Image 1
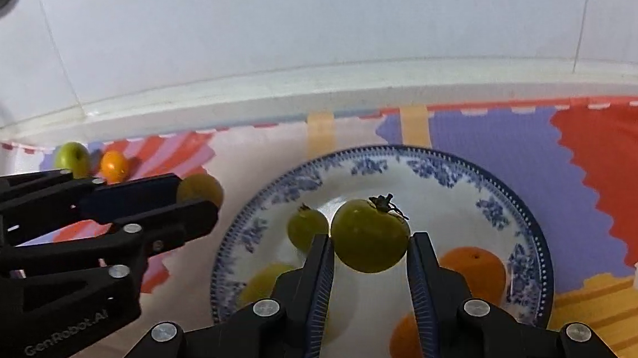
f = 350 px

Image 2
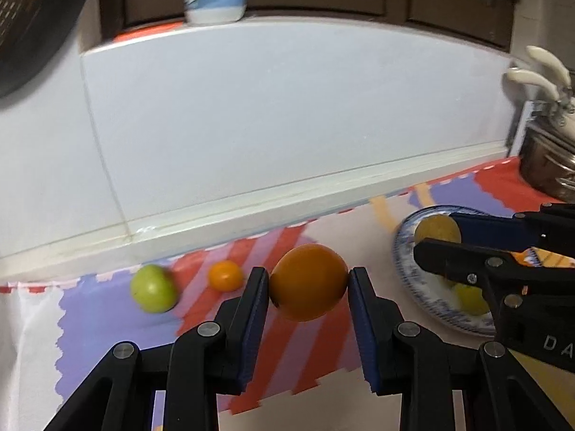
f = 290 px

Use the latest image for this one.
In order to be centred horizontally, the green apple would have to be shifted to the right.
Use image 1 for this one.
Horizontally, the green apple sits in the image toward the left.
